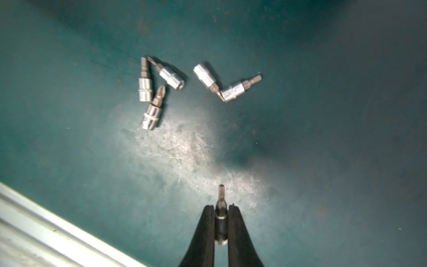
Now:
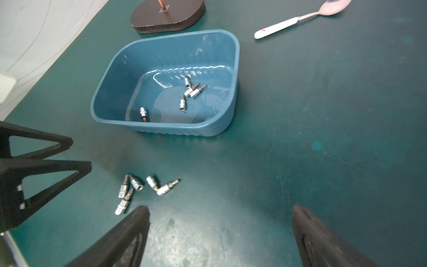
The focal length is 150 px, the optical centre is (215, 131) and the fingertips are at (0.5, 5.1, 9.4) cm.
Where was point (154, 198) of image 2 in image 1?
[212, 105]
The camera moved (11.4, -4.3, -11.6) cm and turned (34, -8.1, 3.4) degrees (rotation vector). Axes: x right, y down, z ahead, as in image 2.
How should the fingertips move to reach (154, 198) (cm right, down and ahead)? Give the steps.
Match in image 1: (212, 105)
Lens distortion: small
Without the rotation = (212, 105) rotated by (-34, 8.1, -3.4) degrees = (236, 198)
Disparity in x = 236 - 154 = 82 px
Pixels from centre = 236 - 215 = 21 px
Depth = (focal length * move right - pixels from centre * move ahead) / disparity = (150 * 11.4 - 21 * (-11.6)) / 82 = (1710 - (-243.6)) / 82 = 1953.6 / 82 = 23.8 cm
Right of the camera ~ -9.7 cm
Down from the camera ~ 10.0 cm
Offset = (right, down, depth) - fingertips = (-9.7, 10.0, 23.8) - (0.5, 5.1, 9.4) = (-10.2, 4.9, 14.4) cm
Between the fingers? no
